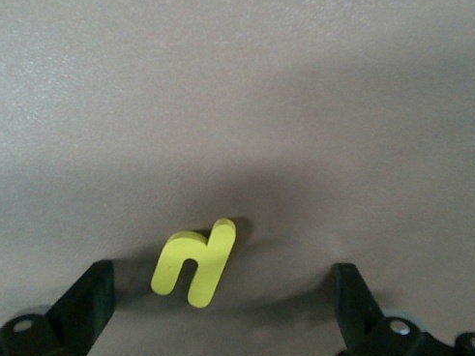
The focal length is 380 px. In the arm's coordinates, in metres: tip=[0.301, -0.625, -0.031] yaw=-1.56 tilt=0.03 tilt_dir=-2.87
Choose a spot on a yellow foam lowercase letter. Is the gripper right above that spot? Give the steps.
Yellow foam lowercase letter: pixel (211, 268)
Spot straight below the gripper: (226, 281)
Offset right in the picture ~ -0.003 m
Offset up in the picture ~ 0.021 m
Picture right, in the arm's axes = (cos(yaw), sin(yaw)) = (cos(-1.56), sin(-1.56)) = (0.011, -1.000)
Picture up, in the arm's axes = (-sin(yaw), cos(yaw)) = (1.000, 0.011)
Move = offset right * picture right + offset up * picture up = -0.003 * (0.011, -1.000) + 0.021 * (1.000, 0.011) = (0.021, 0.003) m
Goal = tip + move = (0.301, -0.625) + (0.021, 0.003) = (0.322, -0.622) m
Length of the move = sqrt(0.021**2 + 0.003**2) = 0.021 m
Lined up (within 0.02 m)? 0.021 >= 0.02, so no
